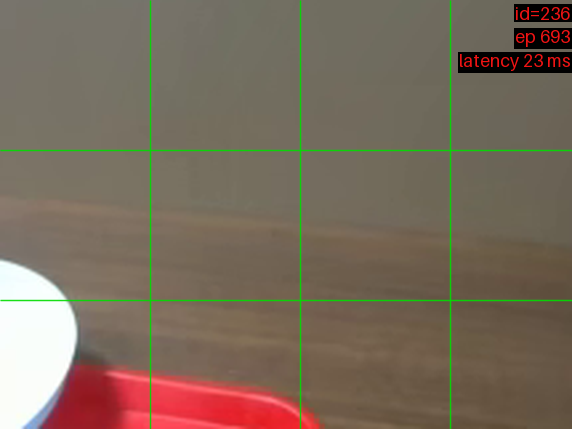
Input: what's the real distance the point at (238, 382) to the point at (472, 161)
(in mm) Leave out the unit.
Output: 244
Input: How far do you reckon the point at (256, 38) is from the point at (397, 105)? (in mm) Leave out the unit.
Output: 106
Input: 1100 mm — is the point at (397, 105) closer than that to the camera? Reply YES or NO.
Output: YES
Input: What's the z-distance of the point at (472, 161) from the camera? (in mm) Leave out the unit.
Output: 593
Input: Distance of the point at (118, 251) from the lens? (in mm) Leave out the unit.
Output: 593
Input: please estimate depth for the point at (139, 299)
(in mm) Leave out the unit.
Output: 529
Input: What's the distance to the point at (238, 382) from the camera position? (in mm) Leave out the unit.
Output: 448
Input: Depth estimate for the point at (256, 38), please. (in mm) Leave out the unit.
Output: 593
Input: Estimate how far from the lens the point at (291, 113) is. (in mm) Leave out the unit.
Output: 609
